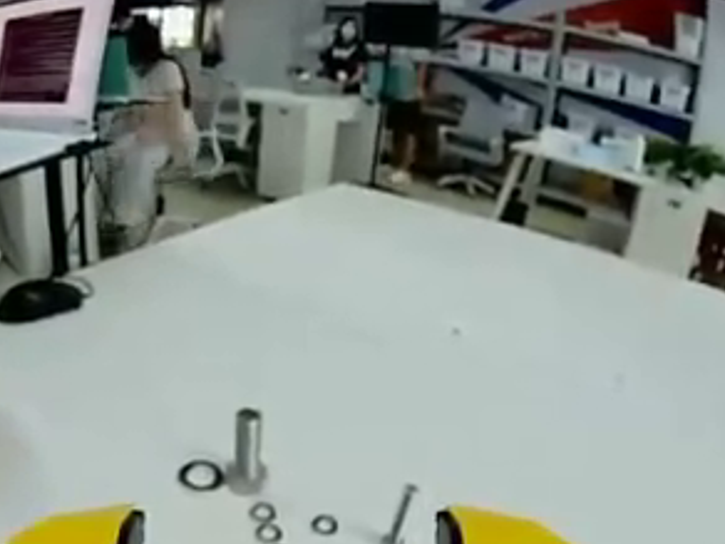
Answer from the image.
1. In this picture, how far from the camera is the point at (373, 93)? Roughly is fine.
Its depth is about 4.1 metres.
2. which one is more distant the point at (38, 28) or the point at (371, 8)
Probably the point at (371, 8).
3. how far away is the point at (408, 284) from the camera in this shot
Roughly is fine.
It's roughly 0.8 metres from the lens.
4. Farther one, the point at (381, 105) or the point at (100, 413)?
The point at (381, 105) is further.
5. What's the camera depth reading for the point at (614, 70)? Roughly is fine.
It's about 4.4 metres away.
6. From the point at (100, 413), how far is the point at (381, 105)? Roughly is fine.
Approximately 3.9 metres.
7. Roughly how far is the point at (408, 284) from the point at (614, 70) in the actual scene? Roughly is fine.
I get 4.8 metres.
